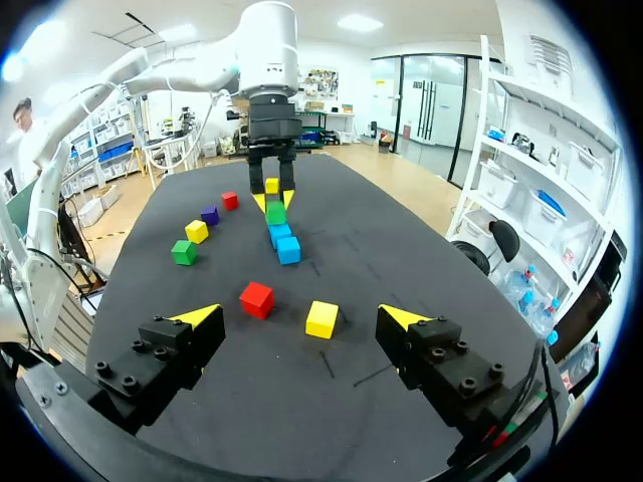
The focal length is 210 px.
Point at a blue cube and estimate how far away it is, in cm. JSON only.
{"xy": [288, 250], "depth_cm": 31.3}
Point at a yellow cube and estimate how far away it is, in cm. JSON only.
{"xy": [323, 315], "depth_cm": 21.8}
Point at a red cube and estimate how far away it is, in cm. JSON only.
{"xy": [257, 300], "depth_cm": 23.3}
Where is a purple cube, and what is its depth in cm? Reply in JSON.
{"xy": [208, 213], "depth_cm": 39.2}
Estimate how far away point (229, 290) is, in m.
0.277
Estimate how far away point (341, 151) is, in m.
3.887
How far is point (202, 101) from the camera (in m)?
3.173
